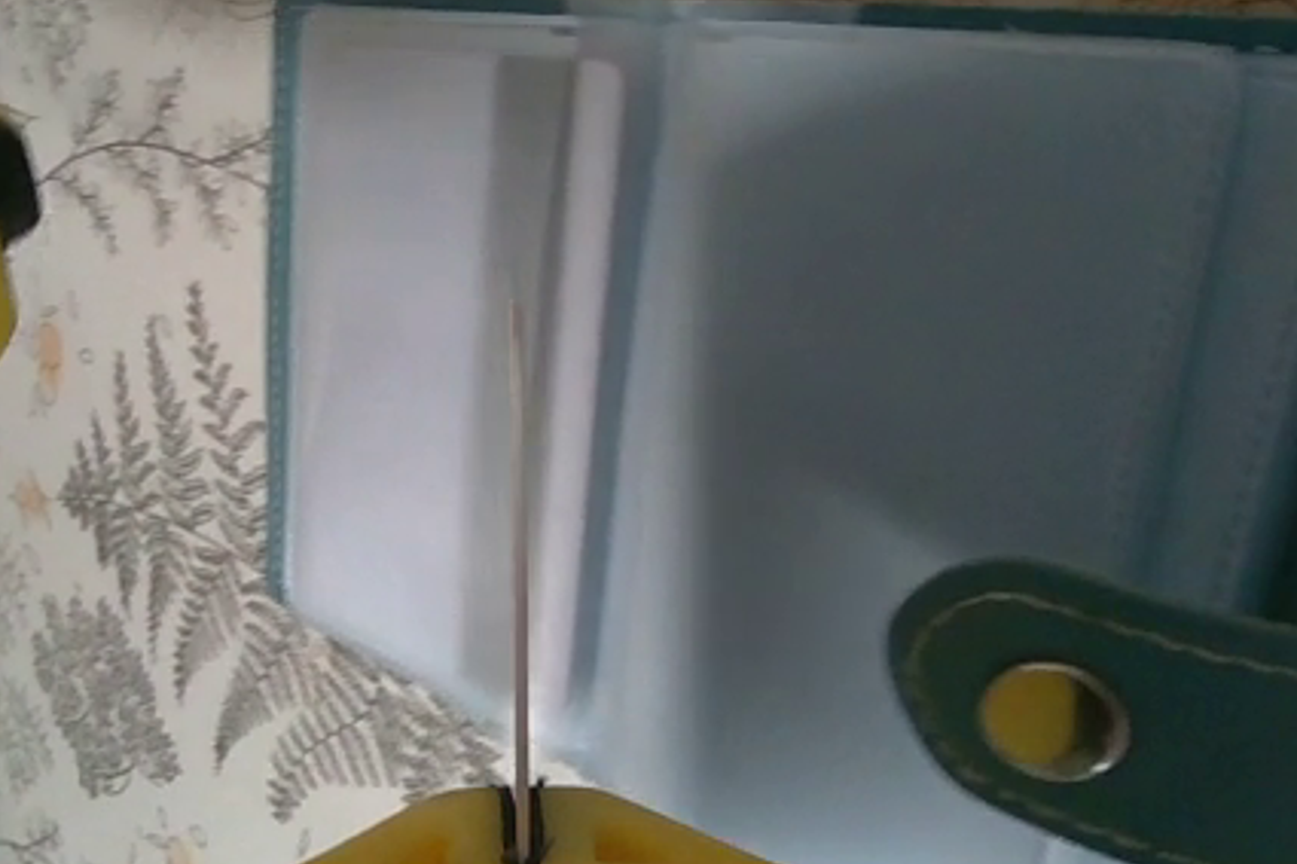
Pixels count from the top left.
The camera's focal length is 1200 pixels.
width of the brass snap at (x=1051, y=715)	10 mm.
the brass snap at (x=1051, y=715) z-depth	87 mm.
